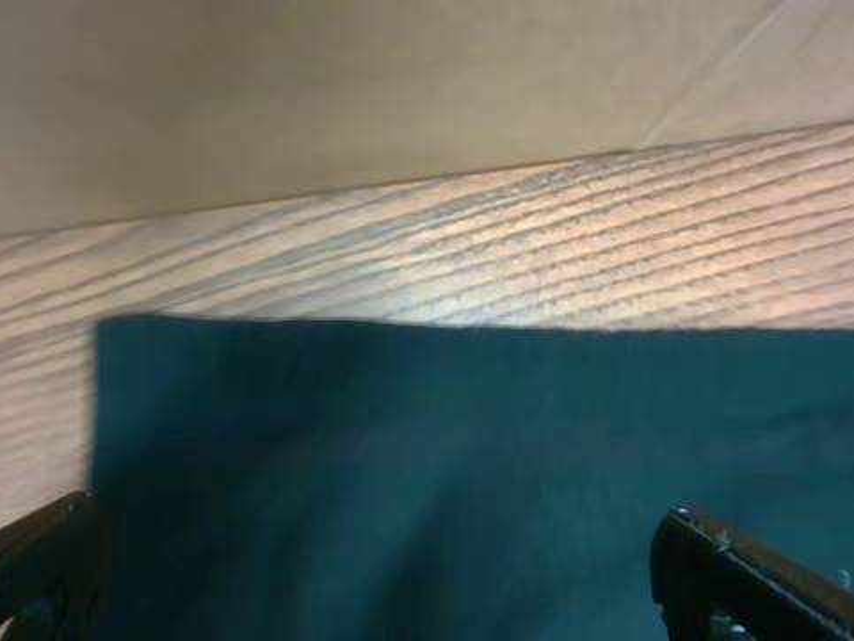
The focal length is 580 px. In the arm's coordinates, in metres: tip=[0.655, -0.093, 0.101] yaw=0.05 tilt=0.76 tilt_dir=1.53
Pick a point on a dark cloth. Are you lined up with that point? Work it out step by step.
Dark cloth: pixel (376, 481)
Where the gripper would land if lowered vertically: (354, 514)
Gap right in the picture ≈ 0.007 m
Gap up in the picture ≈ 0.011 m
Picture right, in the arm's axes = (cos(yaw), sin(yaw)) = (cos(0.05), sin(0.05)) = (0.999, 0.050)
Picture up, in the arm's axes = (-sin(yaw), cos(yaw)) = (-0.050, 0.999)
Move = gap right · picture right + gap up · picture up = 0.007 · (0.999, 0.050) + 0.011 · (-0.050, 0.999) = (0.006, 0.011) m
Target = tip + move = (0.655, -0.093) + (0.006, 0.011) = (0.661, -0.082) m
Length of the move = √(0.006² + 0.011²) = 0.013 m
Lined up (within 0.02 m)? 0.013 < 0.02, so yes
